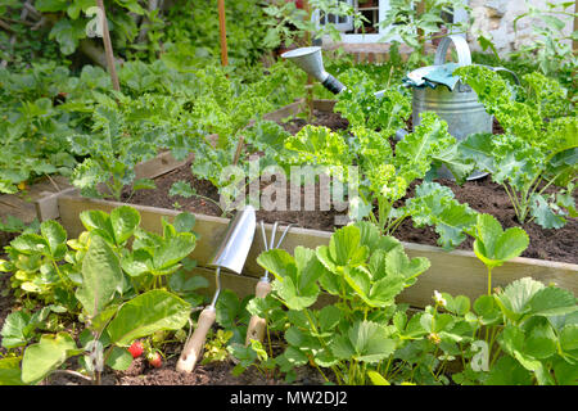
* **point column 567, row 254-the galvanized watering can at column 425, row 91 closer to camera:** point column 567, row 254
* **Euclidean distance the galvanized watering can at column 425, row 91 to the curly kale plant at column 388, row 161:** 0.4 m
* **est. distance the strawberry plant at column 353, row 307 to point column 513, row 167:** 0.5 m
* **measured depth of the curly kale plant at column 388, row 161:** 1.8 m
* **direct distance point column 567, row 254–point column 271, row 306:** 0.6 m
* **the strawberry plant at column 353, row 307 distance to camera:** 1.6 m
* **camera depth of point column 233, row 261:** 1.7 m
